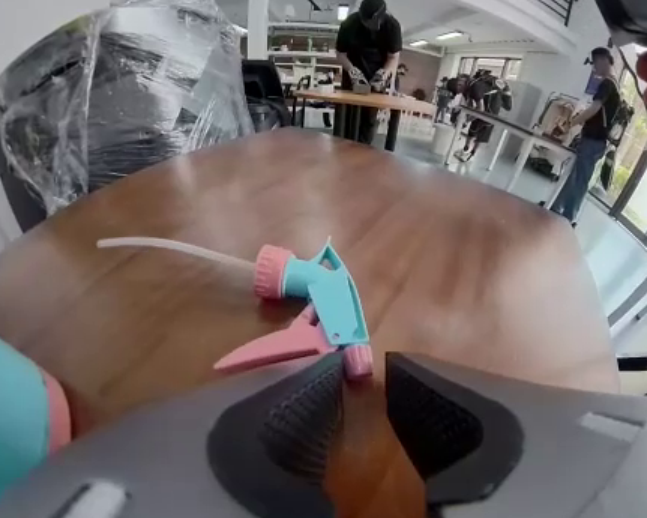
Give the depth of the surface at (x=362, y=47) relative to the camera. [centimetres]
131.7
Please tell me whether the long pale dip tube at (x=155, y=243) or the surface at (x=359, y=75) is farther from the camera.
surface at (x=359, y=75)
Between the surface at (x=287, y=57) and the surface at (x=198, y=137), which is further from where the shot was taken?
surface at (x=287, y=57)
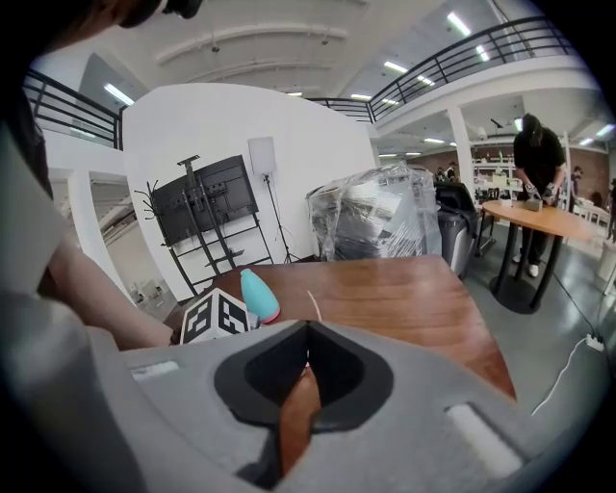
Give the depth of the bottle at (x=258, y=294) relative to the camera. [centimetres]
33.2
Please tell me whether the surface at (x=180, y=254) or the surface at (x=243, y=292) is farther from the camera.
surface at (x=180, y=254)
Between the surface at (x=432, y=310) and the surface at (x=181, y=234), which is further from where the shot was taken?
surface at (x=181, y=234)
